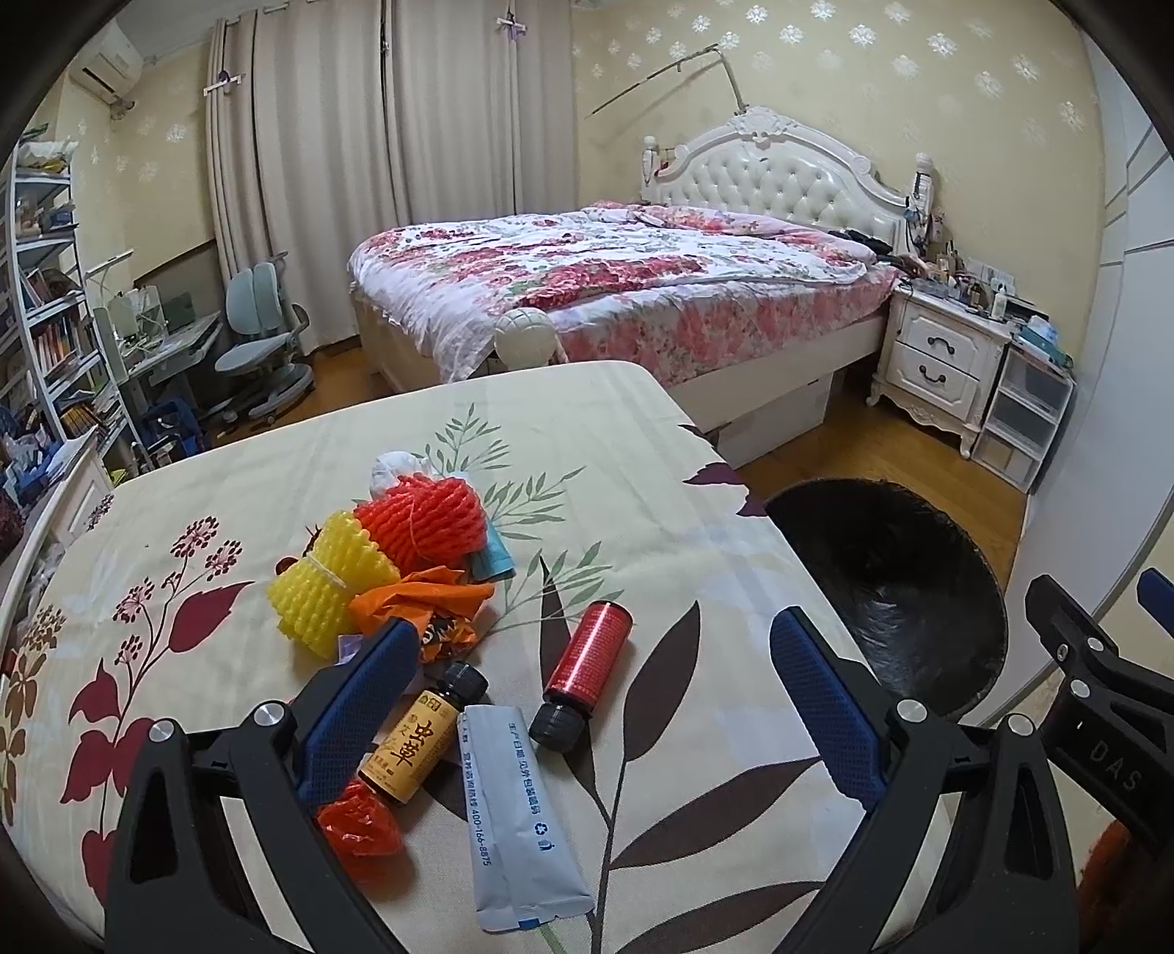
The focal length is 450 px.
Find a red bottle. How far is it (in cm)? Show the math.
Pixel: (587, 672)
Edge pixels: (556, 664), (605, 687)
Size in pixels = √((605 − 556)² + (687 − 664)²) = 54 px
Actual size ≈ 2.3 cm
Depth = focal length × actual size ÷ size in pixels = 450 × 2.3 ÷ 54 = 19.2 cm
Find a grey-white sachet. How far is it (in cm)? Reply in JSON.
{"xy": [513, 807], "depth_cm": 13.3}
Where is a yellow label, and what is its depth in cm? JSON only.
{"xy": [422, 734], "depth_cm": 15.3}
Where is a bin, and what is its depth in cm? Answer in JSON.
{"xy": [888, 587], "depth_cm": 41.3}
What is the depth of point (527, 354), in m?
0.640
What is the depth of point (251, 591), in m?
0.235
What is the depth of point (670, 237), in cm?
131.0
